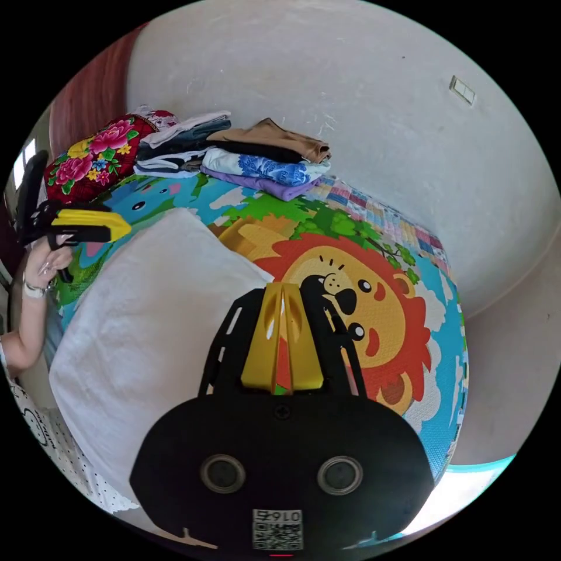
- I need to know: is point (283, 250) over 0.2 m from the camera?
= yep
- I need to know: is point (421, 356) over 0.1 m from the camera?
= yep
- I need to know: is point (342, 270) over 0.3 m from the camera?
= yep
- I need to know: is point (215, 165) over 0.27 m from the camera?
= yep
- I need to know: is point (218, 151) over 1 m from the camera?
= nope
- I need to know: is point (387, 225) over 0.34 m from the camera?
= yep
